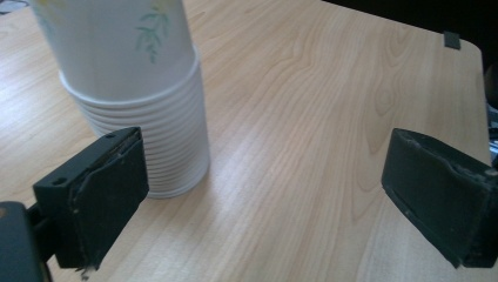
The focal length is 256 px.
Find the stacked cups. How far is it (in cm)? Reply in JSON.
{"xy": [146, 118], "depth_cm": 13.0}
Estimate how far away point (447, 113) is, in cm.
27.6
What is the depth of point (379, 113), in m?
0.27
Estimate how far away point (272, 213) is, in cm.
19.3
